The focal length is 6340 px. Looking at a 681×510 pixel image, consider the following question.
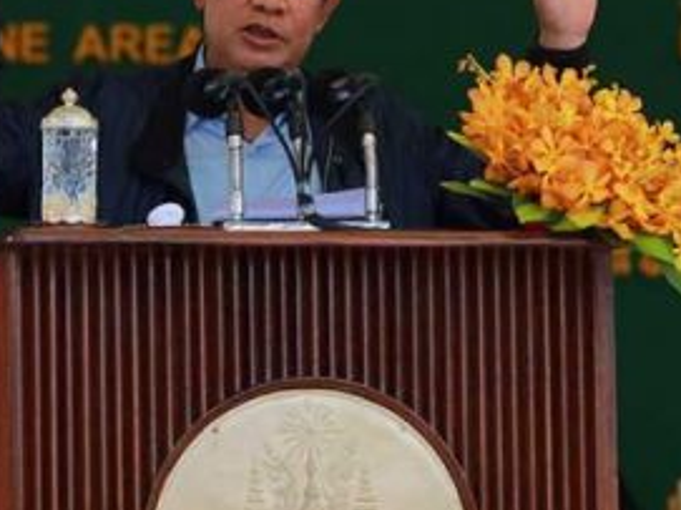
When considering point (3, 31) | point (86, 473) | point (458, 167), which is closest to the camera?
point (86, 473)

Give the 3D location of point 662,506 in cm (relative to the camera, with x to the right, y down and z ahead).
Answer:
(82, 64, 1607)

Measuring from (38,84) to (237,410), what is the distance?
8861 mm

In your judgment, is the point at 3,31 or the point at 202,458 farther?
the point at 3,31

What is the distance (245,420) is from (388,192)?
143cm

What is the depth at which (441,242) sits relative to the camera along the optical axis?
6.86 meters

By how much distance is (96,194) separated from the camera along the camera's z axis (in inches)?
294

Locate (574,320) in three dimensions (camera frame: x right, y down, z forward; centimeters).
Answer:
(26, 7, 702)

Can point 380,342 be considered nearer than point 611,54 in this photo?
Yes

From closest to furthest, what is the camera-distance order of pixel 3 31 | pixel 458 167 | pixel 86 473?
pixel 86 473
pixel 458 167
pixel 3 31

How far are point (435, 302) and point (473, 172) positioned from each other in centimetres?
138

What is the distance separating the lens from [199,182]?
27.0 feet

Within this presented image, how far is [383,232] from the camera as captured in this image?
6821 millimetres

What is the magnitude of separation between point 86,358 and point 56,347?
37mm

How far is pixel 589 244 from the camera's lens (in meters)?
7.01

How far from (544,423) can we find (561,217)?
0.23m

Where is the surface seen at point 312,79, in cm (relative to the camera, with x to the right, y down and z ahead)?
(-3, -21, 766)

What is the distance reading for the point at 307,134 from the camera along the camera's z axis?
24.4ft

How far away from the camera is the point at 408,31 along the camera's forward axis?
1593cm

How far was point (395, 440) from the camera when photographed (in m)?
6.82

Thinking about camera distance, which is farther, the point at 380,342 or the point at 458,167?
the point at 458,167

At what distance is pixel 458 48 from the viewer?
15887 millimetres

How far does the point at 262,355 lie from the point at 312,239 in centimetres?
14
